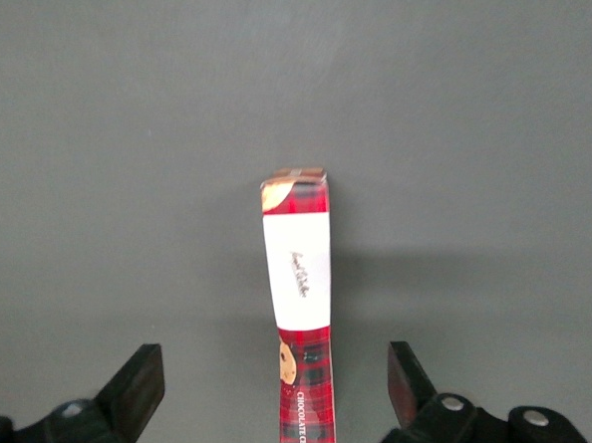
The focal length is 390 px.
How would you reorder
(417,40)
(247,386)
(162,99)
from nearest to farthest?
(417,40)
(162,99)
(247,386)

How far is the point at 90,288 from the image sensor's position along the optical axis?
0.36 m

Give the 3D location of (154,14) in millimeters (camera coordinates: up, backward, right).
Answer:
(164, -305, -112)

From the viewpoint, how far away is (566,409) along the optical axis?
339 millimetres

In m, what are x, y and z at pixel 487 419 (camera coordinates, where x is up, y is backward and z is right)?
(-0.053, -0.103, 0.052)

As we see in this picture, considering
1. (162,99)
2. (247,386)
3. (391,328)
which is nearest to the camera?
(162,99)

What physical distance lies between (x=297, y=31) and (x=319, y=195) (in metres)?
0.14

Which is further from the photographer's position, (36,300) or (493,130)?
(36,300)

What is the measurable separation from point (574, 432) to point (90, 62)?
37.3 centimetres

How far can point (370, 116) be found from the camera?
305 mm

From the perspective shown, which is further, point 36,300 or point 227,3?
point 36,300

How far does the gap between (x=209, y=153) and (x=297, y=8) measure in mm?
133

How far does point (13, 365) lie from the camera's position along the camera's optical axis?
0.39 metres

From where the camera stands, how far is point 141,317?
361mm

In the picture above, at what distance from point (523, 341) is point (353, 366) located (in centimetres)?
14.9

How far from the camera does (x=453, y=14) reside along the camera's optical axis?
0.932ft

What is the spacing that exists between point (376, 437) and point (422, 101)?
0.31 m

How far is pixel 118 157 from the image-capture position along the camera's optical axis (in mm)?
332

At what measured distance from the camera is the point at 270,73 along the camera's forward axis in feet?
1.00

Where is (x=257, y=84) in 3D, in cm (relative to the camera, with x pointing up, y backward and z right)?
(11.0, -30.8, -3.1)

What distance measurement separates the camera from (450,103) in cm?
29.7

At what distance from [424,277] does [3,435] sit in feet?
0.96

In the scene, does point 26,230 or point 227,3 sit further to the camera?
point 26,230
